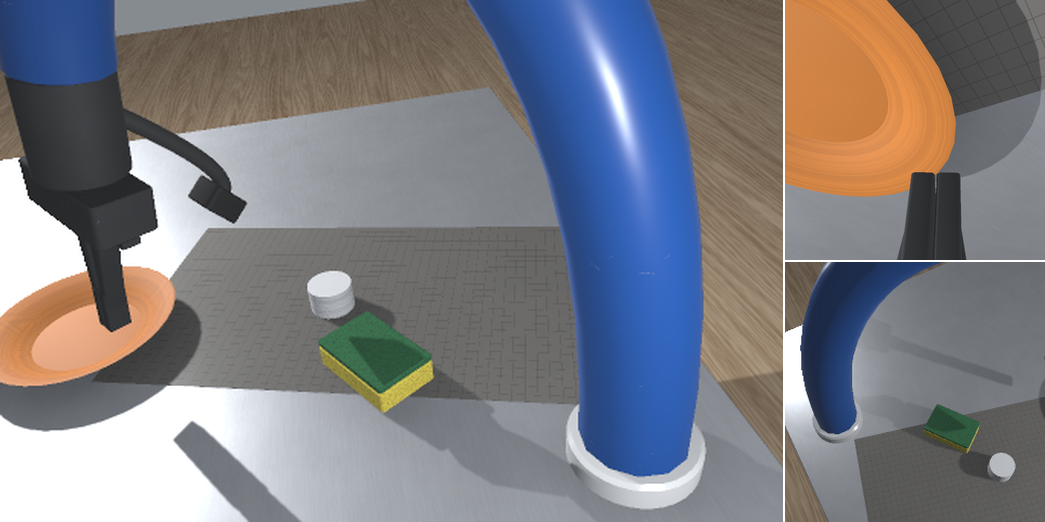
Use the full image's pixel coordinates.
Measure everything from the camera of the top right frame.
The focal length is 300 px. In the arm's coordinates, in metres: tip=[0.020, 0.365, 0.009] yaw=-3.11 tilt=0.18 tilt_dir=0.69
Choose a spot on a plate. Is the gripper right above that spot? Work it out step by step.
Plate: at (853, 99)
Going straight down, the gripper lands at: (949, 125)
Offset right in the image: about -0.056 m
Offset up in the image: about -0.009 m (measured in the arm's xy plane; from this camera angle, the point appears above the landing spot)
Image right, in the arm's axes = (cos(yaw), sin(yaw)) = (cos(-3.11), sin(-3.11)) = (-1.000, -0.032)
Image up, in the arm's axes = (-sin(yaw), cos(yaw)) = (0.032, -1.000)
Move = offset right * image right + offset up * image up = -0.056 * (-1.000, -0.032) + (-0.009) * (0.032, -1.000) = (0.056, 0.011) m
Goal = tip + move = (0.020, 0.365) + (0.056, 0.011) = (0.076, 0.376) m
Distance to move = sqrt(0.056^2 + 0.011^2) = 0.057 m
Lined up (within 0.02 m)? 0.057 >= 0.02, so no
